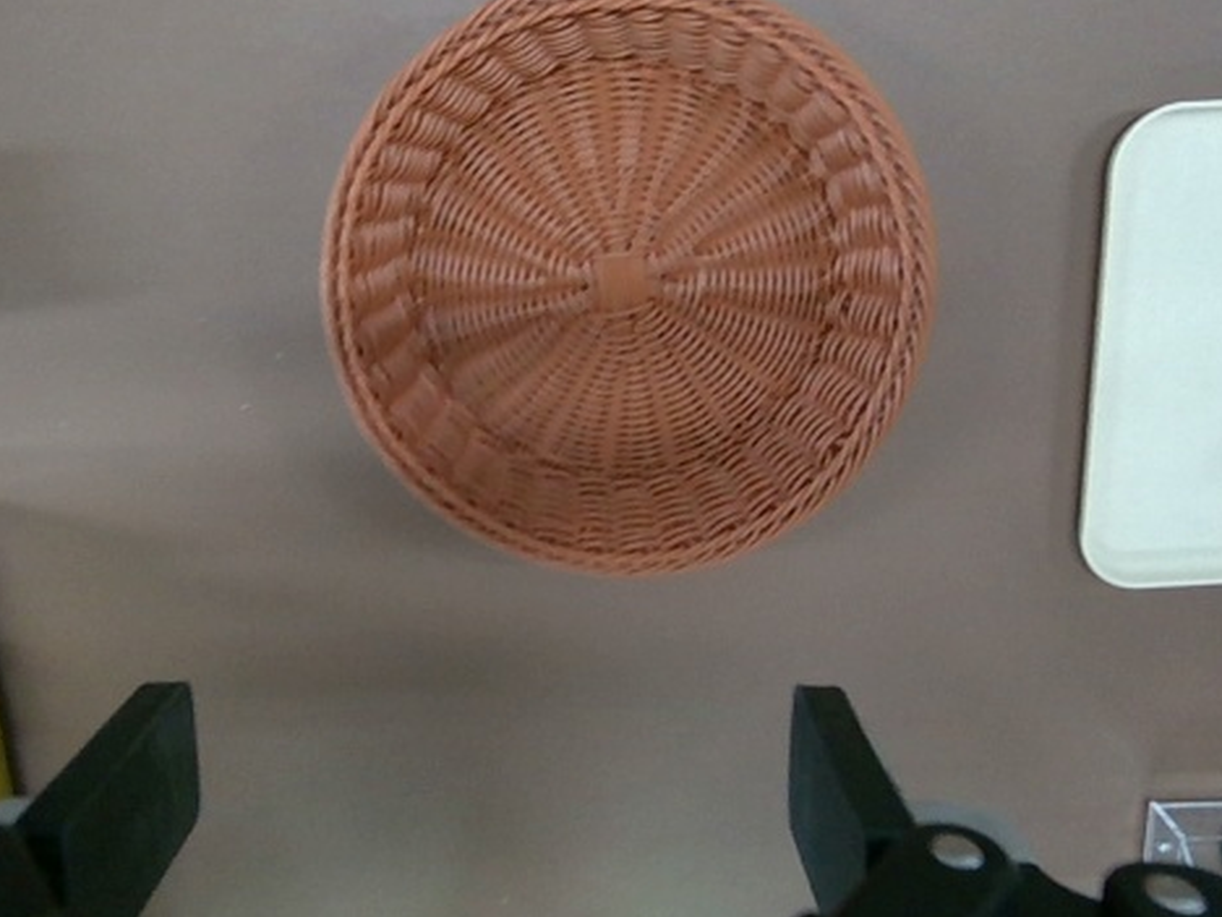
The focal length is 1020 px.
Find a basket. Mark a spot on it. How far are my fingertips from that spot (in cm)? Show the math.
Where the fingertips would meet: pixel (501, 701), depth ~ 16.3 cm
Basket: pixel (630, 233), depth ~ 51.8 cm
Forward = object depth - fingertip depth = 51.8 - 16.3 = 35.5 cm
Right of the fingertips ~ 4.0 cm
Down from the fingertips ~ -12.5 cm
Distance = sqrt(forward**2 + right**2 + down**2) = sqrt(35.5**2 + 4.0**2 + (-12.5)**2) = 37.8 cm
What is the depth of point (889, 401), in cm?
49.5
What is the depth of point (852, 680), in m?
0.597
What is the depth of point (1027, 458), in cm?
56.0
